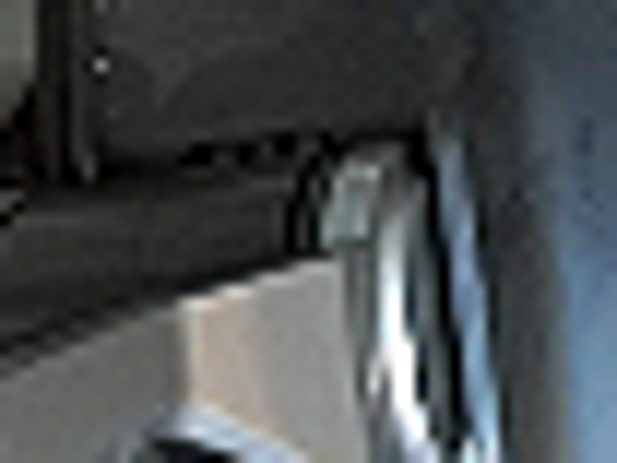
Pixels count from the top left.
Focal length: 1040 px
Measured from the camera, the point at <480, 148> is 40.4 cm away.
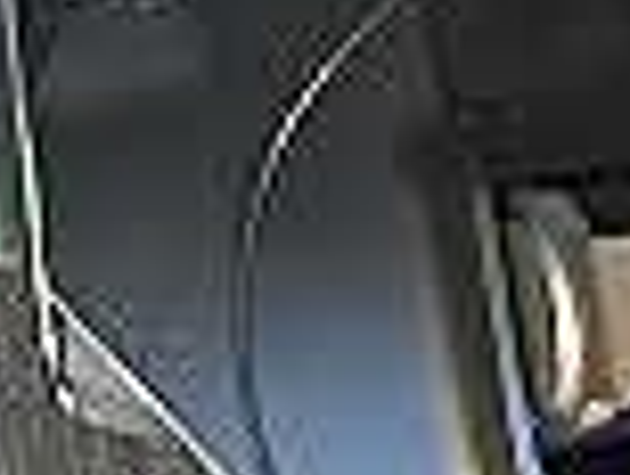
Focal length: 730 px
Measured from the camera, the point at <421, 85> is 43.2 cm away.
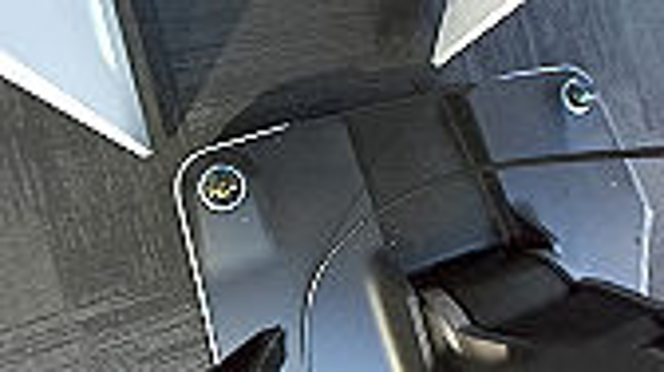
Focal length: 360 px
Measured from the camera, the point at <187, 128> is 68.0 cm away.
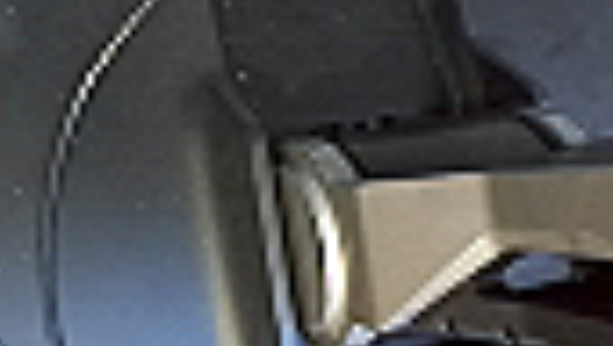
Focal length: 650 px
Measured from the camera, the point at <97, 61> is 40.1 cm away.
